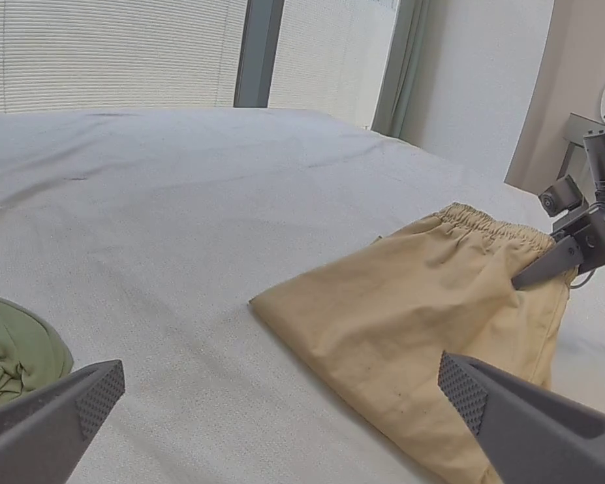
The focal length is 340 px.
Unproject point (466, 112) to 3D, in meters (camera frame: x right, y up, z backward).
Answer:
(0.991, 0.746, -1.822)

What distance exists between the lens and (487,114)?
5.752 ft

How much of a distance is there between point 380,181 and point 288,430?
0.638m

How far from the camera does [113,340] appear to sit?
25.8cm

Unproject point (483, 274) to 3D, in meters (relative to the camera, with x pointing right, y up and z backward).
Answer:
(0.164, -0.033, -0.292)

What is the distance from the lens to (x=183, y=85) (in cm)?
128.0

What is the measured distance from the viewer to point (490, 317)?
26.9 centimetres

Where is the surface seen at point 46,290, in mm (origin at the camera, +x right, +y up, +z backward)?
(-244, -54, -275)

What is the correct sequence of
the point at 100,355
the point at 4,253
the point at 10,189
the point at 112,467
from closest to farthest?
the point at 112,467 → the point at 100,355 → the point at 4,253 → the point at 10,189

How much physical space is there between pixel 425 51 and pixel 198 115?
1547mm

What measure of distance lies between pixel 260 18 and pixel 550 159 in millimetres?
2121

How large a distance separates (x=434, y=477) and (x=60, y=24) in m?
1.388

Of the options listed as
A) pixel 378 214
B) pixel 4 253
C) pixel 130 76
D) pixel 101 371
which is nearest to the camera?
pixel 101 371

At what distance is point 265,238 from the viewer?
0.455 m

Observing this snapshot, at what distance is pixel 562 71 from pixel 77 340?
9.057 ft

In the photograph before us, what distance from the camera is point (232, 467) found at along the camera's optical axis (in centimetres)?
20.1

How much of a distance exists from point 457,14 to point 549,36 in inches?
21.63

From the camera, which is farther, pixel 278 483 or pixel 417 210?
pixel 417 210

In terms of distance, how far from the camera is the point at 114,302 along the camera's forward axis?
292 mm

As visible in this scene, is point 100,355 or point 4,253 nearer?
point 100,355

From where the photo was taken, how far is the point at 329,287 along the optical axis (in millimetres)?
335

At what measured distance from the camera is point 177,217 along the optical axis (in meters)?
0.448

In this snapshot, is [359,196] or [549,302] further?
[359,196]
